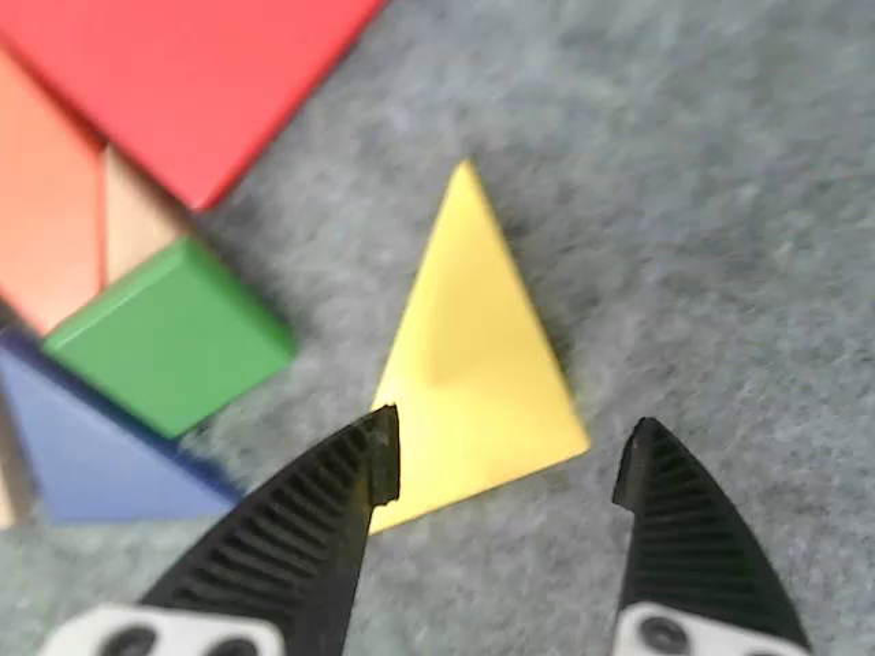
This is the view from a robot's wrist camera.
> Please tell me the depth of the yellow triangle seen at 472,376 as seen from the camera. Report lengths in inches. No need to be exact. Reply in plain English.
The camera sees the yellow triangle seen at 472,376 at a depth of 6 in.
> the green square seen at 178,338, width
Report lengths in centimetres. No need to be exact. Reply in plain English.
The width of the green square seen at 178,338 is 4 cm.
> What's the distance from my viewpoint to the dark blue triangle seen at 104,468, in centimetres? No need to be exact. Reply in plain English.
The z-distance from the camera to the dark blue triangle seen at 104,468 is 15 cm.
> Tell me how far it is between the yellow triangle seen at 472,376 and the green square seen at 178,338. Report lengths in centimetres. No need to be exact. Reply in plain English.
Straight-line distance, the yellow triangle seen at 472,376 to the green square seen at 178,338: 7 cm.
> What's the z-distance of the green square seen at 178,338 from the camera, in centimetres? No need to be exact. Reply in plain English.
Along the camera's viewing axis, the green square seen at 178,338 is 13 cm out.
